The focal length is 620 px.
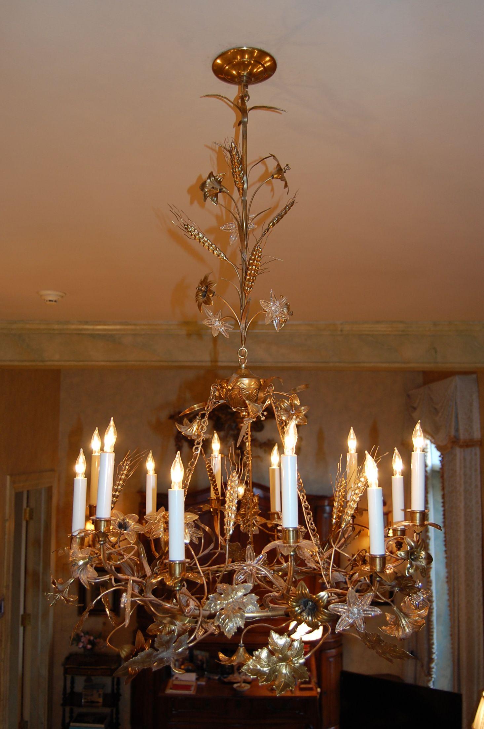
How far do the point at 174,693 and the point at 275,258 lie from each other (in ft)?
15.0

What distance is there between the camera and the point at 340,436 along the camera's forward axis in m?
5.87

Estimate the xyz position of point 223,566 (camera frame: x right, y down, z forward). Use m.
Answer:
(-0.04, 0.48, 1.49)

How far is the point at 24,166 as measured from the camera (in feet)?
5.48

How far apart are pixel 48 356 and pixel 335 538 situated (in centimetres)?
240

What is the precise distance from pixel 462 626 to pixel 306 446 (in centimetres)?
207

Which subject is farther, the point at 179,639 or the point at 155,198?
the point at 155,198

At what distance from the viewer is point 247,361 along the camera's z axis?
345cm

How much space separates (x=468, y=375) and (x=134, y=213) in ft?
11.0

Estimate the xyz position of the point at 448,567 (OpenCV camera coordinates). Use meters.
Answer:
(1.56, 1.54, 4.73)

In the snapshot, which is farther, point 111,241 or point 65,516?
point 65,516

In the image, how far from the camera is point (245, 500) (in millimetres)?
1880

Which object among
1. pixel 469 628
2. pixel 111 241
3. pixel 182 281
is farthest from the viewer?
pixel 469 628

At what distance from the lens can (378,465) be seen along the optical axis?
588 centimetres

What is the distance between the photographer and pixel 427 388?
17.3 feet

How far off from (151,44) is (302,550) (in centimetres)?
115

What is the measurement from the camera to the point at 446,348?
3.58 meters

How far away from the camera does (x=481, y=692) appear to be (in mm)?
3555

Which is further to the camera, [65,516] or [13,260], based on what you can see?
[65,516]

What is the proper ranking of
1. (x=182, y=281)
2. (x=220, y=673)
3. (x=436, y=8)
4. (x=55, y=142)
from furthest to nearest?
(x=220, y=673) → (x=182, y=281) → (x=55, y=142) → (x=436, y=8)

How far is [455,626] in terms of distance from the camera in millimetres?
4461

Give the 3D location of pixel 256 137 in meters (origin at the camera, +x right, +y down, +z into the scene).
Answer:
(0.04, -0.55, 1.52)

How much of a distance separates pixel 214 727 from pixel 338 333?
3.41 meters
